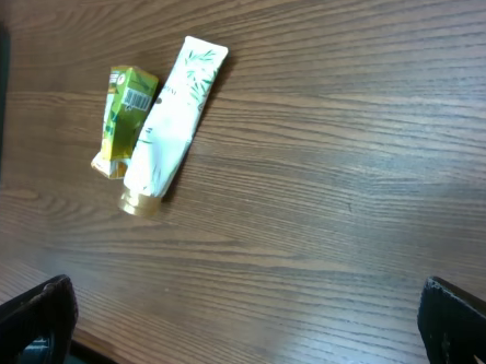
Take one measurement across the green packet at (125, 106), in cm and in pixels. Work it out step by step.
Actual size ≈ 13.0 cm
Edges: (106, 175), (137, 67)
Apparent size = √((137 - 106)² + (175 - 67)²) = 112 px
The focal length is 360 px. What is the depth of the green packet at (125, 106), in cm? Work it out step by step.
Distance = focal length · actual size / apparent size = 360 · 13.0 / 112 = 41.8 cm
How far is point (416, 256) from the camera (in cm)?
31.5
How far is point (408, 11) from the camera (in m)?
0.32
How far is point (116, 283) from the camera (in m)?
0.48
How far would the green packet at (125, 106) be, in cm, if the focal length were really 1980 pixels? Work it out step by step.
Distance = focal length · actual size / apparent size = 1980 · 13.0 / 112 = 229.8 cm
